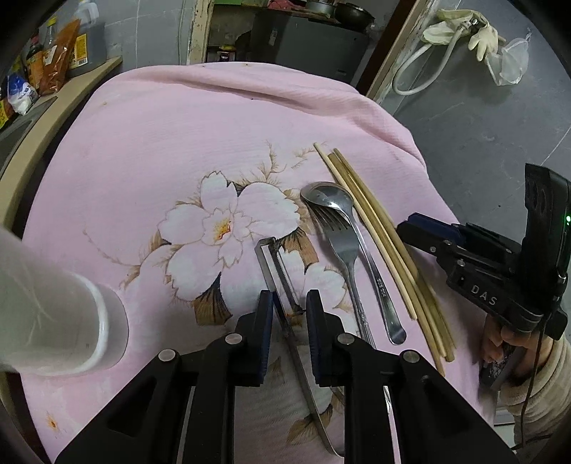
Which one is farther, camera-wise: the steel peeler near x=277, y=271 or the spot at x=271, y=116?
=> The spot at x=271, y=116
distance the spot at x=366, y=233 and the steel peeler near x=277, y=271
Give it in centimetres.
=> 8.6 centimetres
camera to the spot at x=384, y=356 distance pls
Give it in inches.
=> 2.5 inches
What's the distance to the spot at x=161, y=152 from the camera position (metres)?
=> 0.156 metres
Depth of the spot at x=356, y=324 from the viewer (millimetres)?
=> 134 millimetres
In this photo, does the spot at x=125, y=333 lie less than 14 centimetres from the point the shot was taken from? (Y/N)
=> Y
